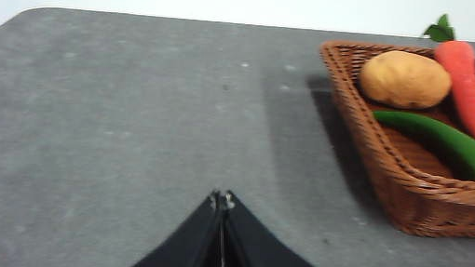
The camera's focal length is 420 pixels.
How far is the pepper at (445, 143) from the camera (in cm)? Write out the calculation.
Real size ≈ 2.8 cm
Opposite edges: (438, 155), (455, 128)
Size in the image = √((455 - 438)² + (155 - 128)²) = 32 px
Distance from the camera = focal length · real size / size in the image = 420 · 2.8 / 32 = 36.8 cm
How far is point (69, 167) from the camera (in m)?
0.354
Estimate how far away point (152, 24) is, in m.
0.718
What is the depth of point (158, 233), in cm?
29.9
